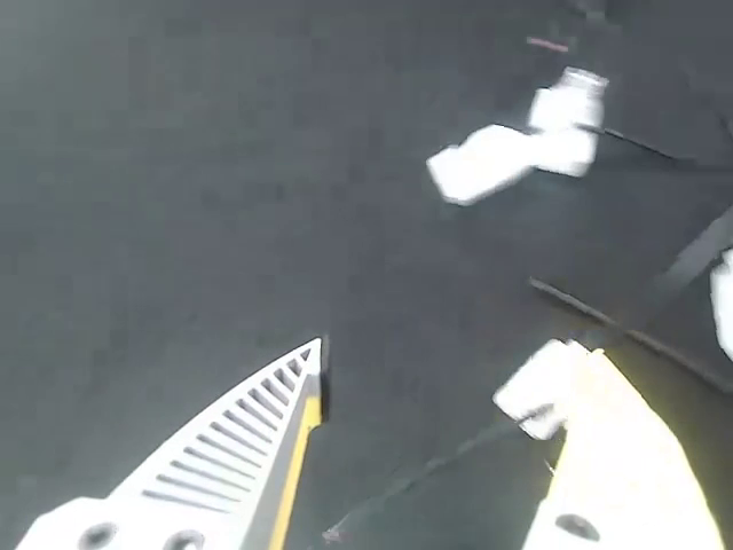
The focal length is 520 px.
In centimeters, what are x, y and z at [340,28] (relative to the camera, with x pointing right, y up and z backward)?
(-0.9, 16.9, -36.7)

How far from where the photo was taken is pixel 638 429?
0.091 meters

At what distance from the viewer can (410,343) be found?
307mm

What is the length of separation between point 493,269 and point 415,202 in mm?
64

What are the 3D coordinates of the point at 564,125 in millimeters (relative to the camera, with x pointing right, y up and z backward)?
(126, 86, -315)

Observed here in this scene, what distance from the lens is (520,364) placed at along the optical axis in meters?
0.300

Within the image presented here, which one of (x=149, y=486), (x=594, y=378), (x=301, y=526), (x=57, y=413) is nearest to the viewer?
(x=149, y=486)

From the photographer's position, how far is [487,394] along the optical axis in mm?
297

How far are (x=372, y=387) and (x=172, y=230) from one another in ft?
0.533

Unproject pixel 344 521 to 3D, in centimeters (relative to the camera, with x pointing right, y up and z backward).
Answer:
(-0.6, -13.9, -28.7)

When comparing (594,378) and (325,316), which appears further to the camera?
(325,316)

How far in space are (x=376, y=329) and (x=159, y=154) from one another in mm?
188

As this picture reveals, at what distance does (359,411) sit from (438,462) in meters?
0.051

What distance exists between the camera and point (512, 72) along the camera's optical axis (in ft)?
1.139

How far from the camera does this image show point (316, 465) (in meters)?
0.295

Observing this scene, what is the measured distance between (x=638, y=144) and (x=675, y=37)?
0.087 meters

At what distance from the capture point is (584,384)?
0.105m

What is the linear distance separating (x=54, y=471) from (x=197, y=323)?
4.62 inches

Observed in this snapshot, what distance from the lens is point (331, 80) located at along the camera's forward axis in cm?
35.6

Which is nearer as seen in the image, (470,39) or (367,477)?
(367,477)

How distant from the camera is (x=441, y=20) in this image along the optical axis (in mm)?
362

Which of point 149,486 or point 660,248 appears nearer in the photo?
point 149,486

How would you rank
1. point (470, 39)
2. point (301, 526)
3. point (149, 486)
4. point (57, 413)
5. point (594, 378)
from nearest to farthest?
point (149, 486) → point (594, 378) → point (301, 526) → point (57, 413) → point (470, 39)
